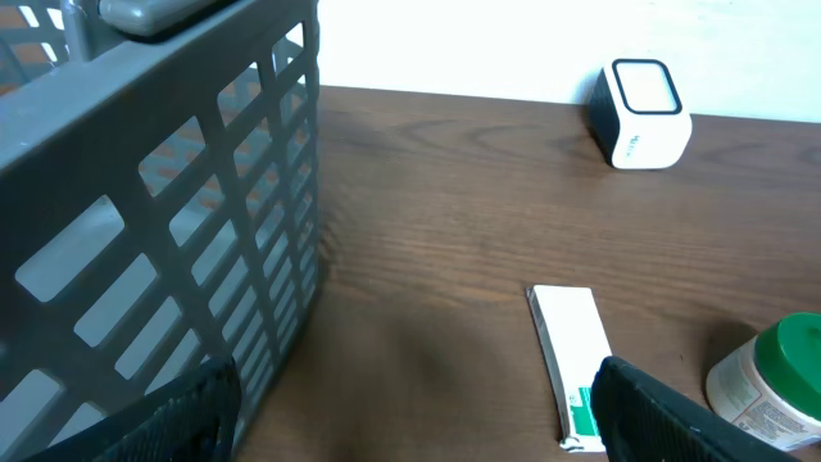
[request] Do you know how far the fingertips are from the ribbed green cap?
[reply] approximately 286 mm
